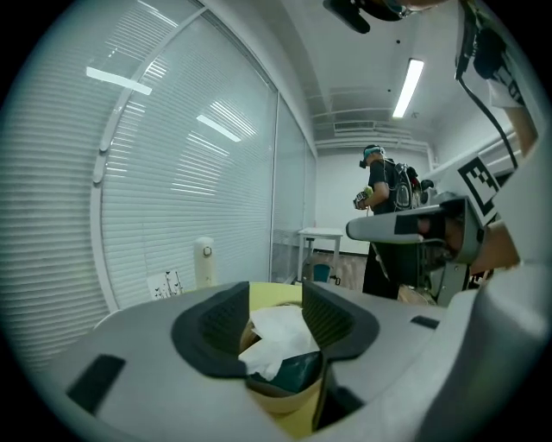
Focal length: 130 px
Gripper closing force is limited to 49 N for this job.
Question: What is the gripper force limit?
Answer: 49 N

Question: From the camera, how far is the spot at pixel column 159, row 243?
Answer: About 0.35 meters.

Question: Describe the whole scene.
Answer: A black two-jawed gripper is positioned around a round container with crumpled white tissue in it, on a grey and yellow surface. Behind it is a bright room with glass partitions and white blinds on the left. A person wearing headgear and a backpack-like rig stands near a white table in the background.

Question: Which is farther from the spot the photo was taken from, the white side table @ column 321, row 233 or the spot at pixel column 352, row 189?
Answer: The spot at pixel column 352, row 189.

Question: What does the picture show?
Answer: A wide-angle view shows a black gripper around a container holding white tissue, with a person in headgear standing in the room beyond.

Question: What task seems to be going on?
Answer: The gripper seems to be grasping or handling a container with tissue in it.

